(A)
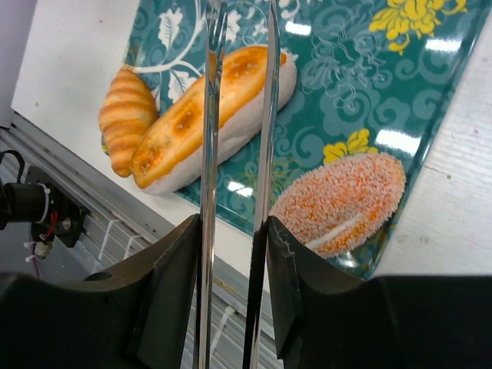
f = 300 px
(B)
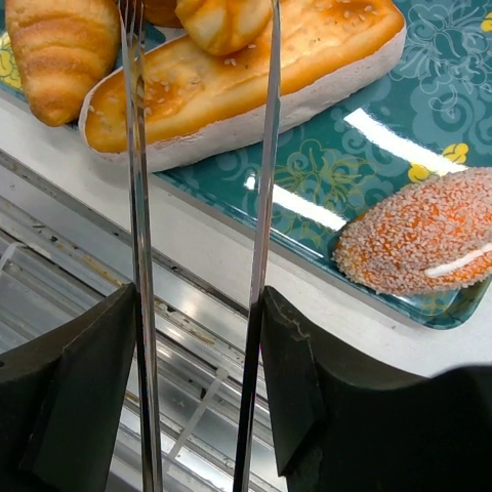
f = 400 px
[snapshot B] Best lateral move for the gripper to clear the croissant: right.
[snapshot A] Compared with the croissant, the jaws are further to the right in the image.
